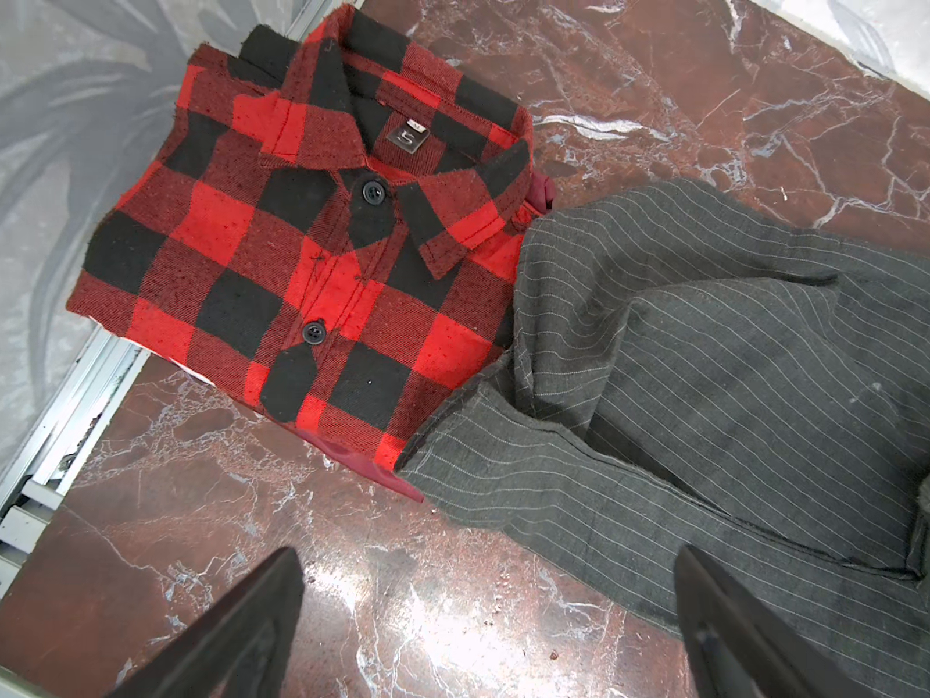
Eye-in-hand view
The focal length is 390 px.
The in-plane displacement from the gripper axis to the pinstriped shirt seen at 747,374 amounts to 19.7 centimeters right and 6.0 centimeters down.
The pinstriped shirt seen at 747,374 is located 28.0 centimeters from the end effector's fingertips.
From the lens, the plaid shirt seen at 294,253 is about 22.7 centimeters away.
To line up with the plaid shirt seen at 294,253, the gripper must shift left.
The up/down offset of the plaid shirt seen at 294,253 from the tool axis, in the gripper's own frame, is 3.1 centimeters up.
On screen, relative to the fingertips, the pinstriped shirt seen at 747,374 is higher.
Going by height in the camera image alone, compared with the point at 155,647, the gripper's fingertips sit higher.
